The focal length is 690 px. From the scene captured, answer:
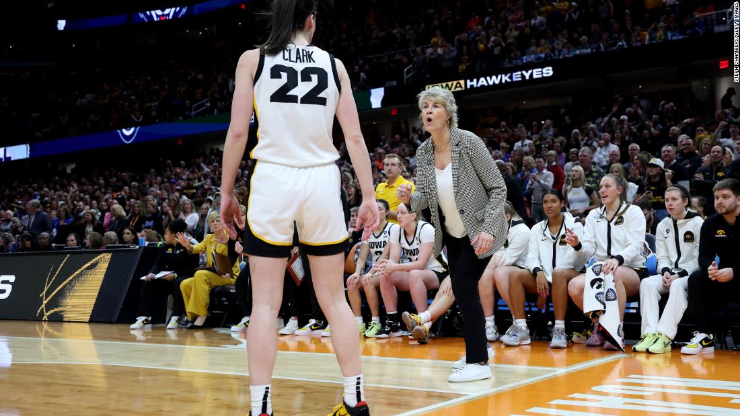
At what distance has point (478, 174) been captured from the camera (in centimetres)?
436

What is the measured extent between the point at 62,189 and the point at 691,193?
2350cm

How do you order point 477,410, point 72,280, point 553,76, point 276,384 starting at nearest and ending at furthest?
point 477,410 → point 276,384 → point 72,280 → point 553,76

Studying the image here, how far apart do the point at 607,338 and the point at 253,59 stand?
4157mm

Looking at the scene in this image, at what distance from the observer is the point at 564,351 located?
5.77m

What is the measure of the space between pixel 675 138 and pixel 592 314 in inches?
281

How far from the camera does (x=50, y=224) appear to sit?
50.6 feet

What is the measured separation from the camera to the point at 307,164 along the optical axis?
2.95 meters

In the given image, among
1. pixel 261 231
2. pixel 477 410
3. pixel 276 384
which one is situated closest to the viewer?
pixel 261 231

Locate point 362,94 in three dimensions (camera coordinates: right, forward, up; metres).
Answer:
(-0.23, 20.56, 3.40)

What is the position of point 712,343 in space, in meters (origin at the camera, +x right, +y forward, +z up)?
(2.78, 5.57, -1.10)

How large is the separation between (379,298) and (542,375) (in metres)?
3.33

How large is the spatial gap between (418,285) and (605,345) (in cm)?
186

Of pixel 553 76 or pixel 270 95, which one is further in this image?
pixel 553 76

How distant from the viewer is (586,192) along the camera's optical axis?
29.7ft

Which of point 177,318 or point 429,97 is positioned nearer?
point 429,97

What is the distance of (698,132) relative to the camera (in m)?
11.6

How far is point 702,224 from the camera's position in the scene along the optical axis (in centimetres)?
583

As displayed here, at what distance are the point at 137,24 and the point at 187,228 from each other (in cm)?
2398

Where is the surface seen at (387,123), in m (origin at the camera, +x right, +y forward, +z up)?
(0.60, 24.06, 2.97)

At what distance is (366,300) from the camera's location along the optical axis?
7.87 meters

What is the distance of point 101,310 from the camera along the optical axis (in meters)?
9.74

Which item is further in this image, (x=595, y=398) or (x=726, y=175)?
(x=726, y=175)
